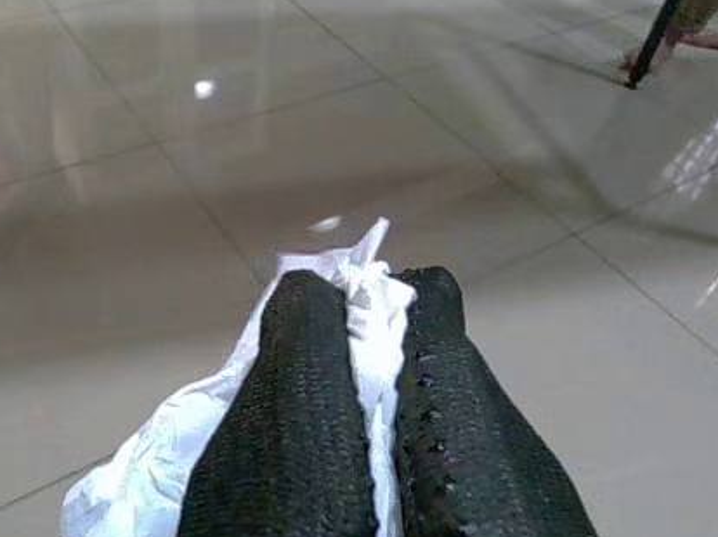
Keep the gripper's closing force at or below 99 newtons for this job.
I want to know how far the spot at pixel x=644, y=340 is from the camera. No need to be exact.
Somewhere near 1.10 meters.
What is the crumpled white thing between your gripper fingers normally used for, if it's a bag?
Carrying or holding things
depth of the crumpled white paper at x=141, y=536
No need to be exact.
Close to 0.08 meters.
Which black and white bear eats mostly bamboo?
The giant panda
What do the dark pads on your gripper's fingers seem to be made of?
They seem to be made of a textured black rubbery material.
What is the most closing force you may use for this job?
99 newtons
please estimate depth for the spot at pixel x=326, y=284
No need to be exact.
0.08 meters from the camera.
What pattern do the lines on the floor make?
The thin dark lines form a grid of large squares.
